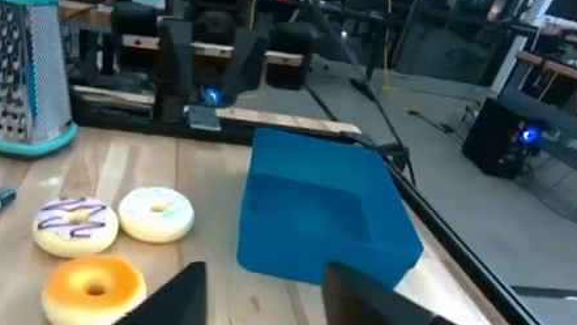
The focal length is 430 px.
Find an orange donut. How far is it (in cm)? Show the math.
Location: (95, 286)
Edge pixels: (50, 320), (130, 263)
Apparent span = √((130 − 50)² + (320 − 263)²) = 98 px
Real span ≈ 7.9 cm
Depth = focal length × real span ÷ apparent span = 430 × 7.9 ÷ 98 = 34.7 cm
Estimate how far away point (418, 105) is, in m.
4.54
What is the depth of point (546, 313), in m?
1.91
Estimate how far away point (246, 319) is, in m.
0.39
